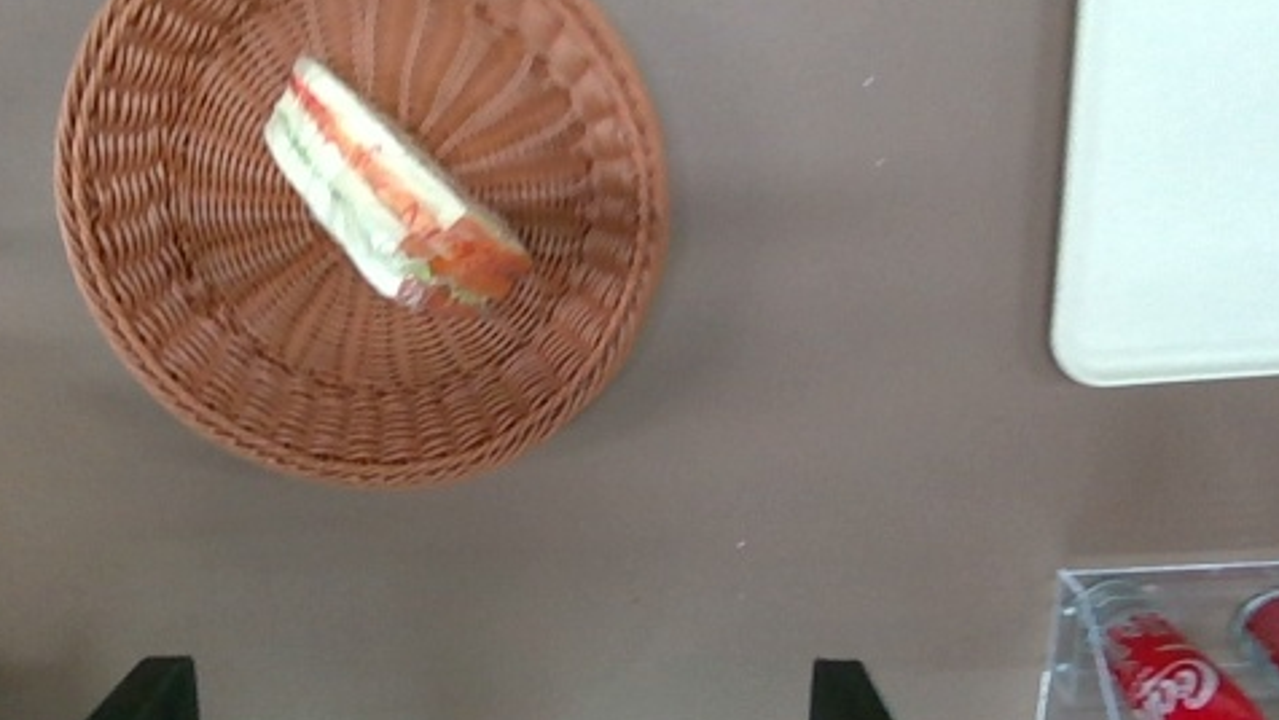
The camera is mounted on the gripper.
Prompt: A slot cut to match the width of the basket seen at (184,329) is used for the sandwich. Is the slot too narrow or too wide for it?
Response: too wide

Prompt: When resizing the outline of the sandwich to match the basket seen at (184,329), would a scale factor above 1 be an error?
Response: no

